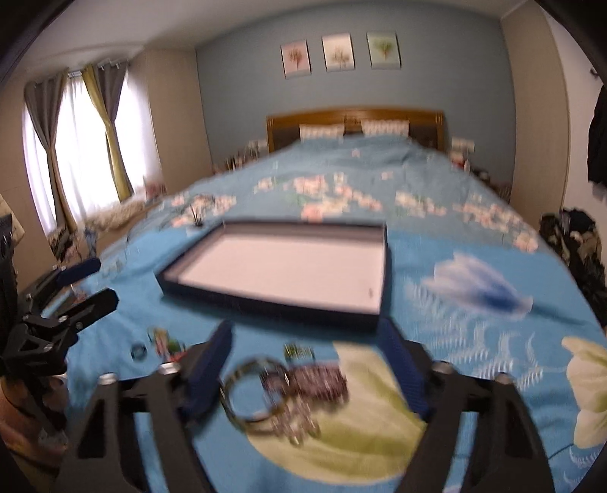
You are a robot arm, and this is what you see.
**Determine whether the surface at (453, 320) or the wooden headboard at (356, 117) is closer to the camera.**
The surface at (453, 320)

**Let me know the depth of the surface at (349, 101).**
183.9 centimetres

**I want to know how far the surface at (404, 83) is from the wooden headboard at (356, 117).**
62.0 centimetres

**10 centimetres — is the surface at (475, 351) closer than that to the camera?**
No

